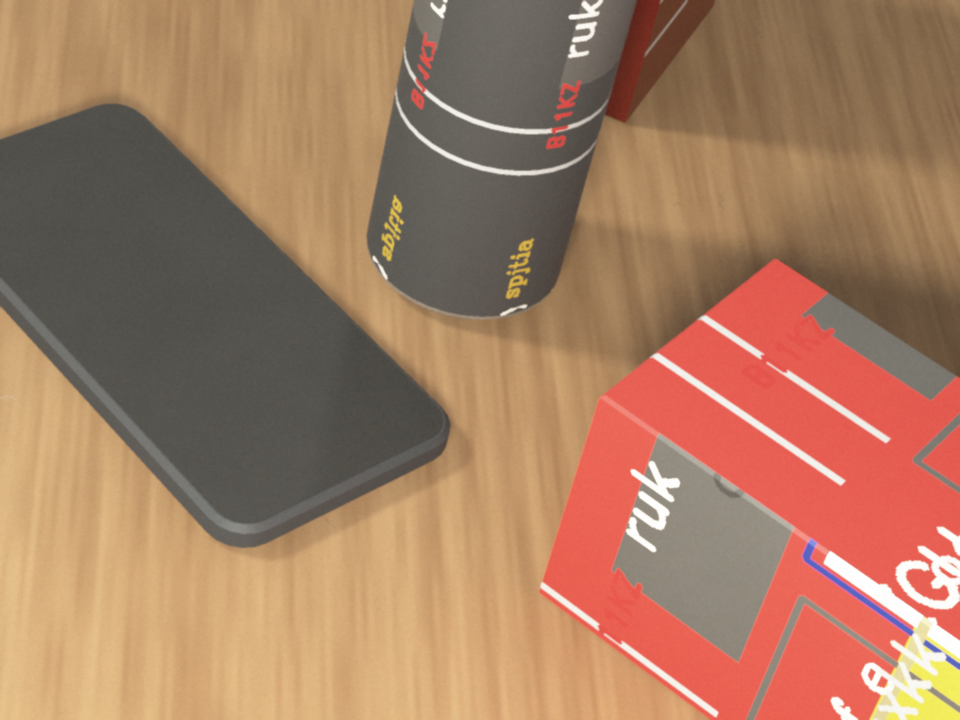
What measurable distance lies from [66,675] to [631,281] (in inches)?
8.12

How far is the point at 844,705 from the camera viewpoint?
1.707 ft

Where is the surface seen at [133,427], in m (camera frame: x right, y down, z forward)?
(-0.083, 0.016, 0.574)

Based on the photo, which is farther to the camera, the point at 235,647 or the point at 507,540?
the point at 507,540

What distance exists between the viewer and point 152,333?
0.597m

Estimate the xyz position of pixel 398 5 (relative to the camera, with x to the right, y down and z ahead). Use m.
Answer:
(-0.025, -0.107, 0.729)

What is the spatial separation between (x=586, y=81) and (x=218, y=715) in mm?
176

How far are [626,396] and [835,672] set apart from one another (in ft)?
0.244

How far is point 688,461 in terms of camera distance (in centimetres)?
51.6

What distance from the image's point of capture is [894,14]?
2.545ft

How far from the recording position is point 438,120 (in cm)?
59.0

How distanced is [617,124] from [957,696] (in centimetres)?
25.8

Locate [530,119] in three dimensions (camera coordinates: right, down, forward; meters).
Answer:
(0.012, -0.058, 0.583)

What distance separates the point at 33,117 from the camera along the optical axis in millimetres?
660

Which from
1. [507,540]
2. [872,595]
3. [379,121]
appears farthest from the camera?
[379,121]

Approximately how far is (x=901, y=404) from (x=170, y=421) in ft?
0.567

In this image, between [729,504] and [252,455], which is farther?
[252,455]

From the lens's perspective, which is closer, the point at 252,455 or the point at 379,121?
the point at 252,455

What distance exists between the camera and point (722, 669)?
540 millimetres

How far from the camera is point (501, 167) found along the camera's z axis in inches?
23.34

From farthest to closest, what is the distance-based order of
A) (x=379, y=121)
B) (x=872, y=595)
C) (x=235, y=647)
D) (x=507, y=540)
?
(x=379, y=121), (x=507, y=540), (x=235, y=647), (x=872, y=595)

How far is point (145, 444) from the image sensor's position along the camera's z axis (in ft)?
1.874

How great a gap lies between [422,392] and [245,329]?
0.047 metres
